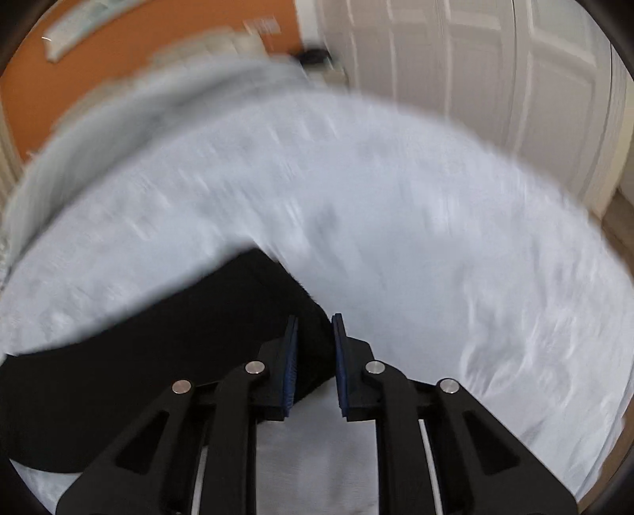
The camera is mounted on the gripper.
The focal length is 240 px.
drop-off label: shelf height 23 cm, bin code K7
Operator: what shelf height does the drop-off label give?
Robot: 23 cm
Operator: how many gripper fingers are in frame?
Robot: Two
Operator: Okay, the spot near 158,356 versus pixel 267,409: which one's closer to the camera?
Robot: pixel 267,409
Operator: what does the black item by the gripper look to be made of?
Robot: It looks like some kind of soft fabric.
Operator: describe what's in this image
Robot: A two-finger black gripper is next to a piece of black cloth on a white, bed-like surface, with an orange wall and white paneled doors behind.
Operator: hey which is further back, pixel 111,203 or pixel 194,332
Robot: pixel 111,203
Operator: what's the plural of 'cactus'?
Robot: The plural is 'cacti', though 'cactuses' is also accepted.
